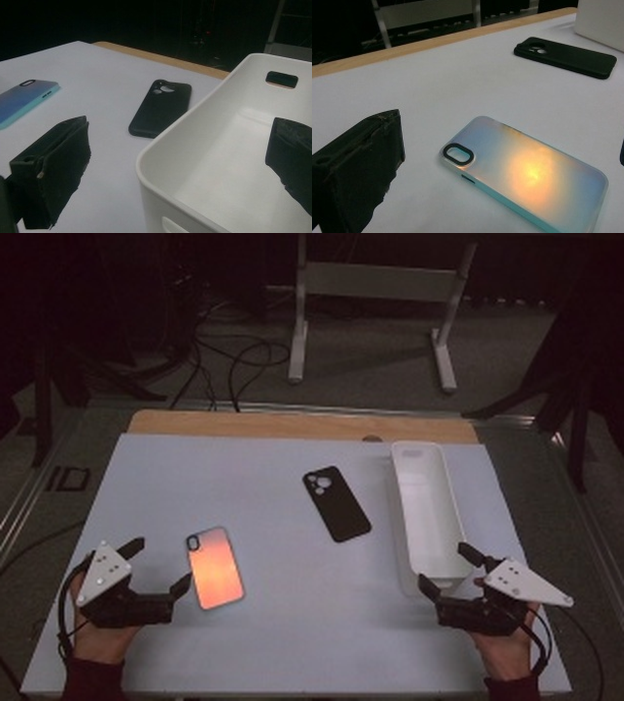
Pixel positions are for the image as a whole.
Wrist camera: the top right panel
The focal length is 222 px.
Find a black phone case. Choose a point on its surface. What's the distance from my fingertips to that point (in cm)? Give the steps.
Where the fingertips would meet: pixel (511, 124), depth ≈ 11.2 cm
Black phone case: pixel (565, 57), depth ≈ 36.4 cm
Forward = object depth - fingertip depth = 36.4 - 11.2 = 25.2 cm
Right of the fingertips ≈ 11.3 cm
Down from the fingertips ≈ -9.5 cm
Straight-line distance = sqrt(forward^2 + right^2 + down^2) = sqrt(25.2^2 + 11.3^2 + (-9.5)^2) = 29.2 cm
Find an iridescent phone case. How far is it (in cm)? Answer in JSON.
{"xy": [525, 178], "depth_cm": 19.2}
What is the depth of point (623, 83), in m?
0.32
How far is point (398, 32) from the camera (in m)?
1.96
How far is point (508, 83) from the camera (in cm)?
32.1
